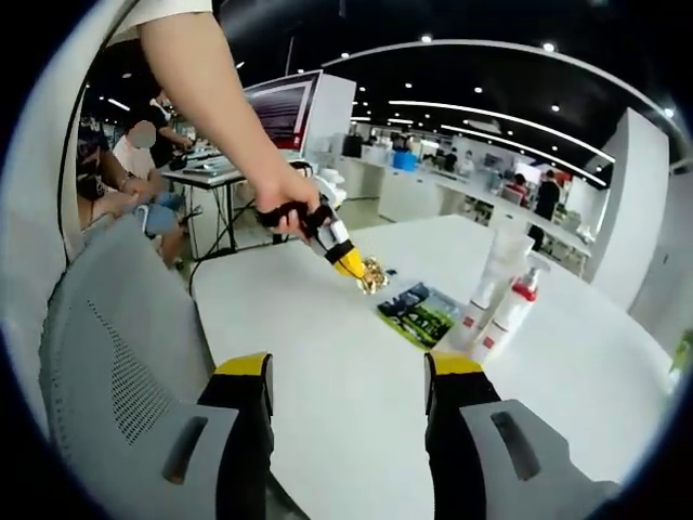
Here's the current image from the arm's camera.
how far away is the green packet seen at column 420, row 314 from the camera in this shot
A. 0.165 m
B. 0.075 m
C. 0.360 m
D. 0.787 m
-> C. 0.360 m
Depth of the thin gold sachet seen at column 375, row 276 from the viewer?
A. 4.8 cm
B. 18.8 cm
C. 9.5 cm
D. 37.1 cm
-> D. 37.1 cm
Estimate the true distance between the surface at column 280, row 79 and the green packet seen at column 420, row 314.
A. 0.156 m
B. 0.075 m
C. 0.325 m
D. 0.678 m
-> D. 0.678 m
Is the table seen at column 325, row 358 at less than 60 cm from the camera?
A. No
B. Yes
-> B. Yes
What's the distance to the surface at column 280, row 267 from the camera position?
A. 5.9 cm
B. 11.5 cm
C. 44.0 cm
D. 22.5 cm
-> C. 44.0 cm
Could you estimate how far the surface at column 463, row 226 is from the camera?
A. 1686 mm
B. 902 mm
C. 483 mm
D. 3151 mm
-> B. 902 mm
